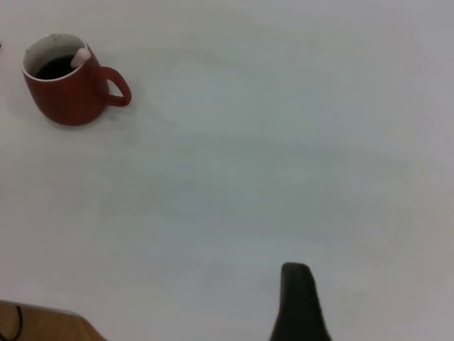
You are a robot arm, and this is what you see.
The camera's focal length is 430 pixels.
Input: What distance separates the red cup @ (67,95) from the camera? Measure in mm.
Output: approximately 539 mm
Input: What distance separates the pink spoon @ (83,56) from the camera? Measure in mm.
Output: approximately 523 mm
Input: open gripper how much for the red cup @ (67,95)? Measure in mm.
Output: approximately 96 mm
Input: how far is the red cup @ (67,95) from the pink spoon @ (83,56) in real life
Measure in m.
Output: approximately 0.053 m
